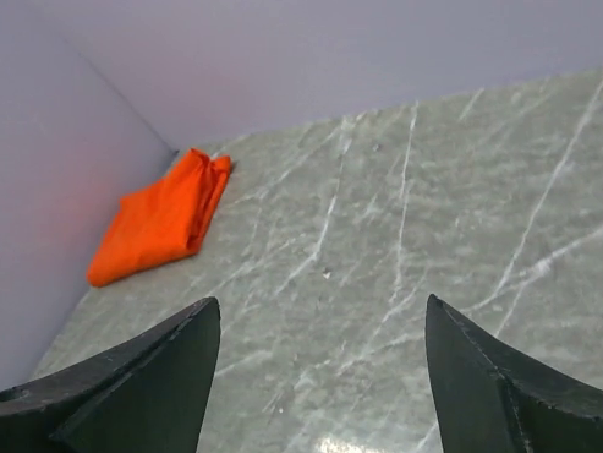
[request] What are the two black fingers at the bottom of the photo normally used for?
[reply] They are used for gripping and picking up objects.
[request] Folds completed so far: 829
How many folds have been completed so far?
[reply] 829 folds
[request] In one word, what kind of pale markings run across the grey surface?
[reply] Veins
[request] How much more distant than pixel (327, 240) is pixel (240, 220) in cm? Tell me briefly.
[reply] Roughly 13.0 cm farther from the camera.
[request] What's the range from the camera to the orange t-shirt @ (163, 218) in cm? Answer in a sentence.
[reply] The orange t-shirt @ (163, 218) sits about 78.0 cm away.
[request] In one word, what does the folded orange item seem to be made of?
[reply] Fabric
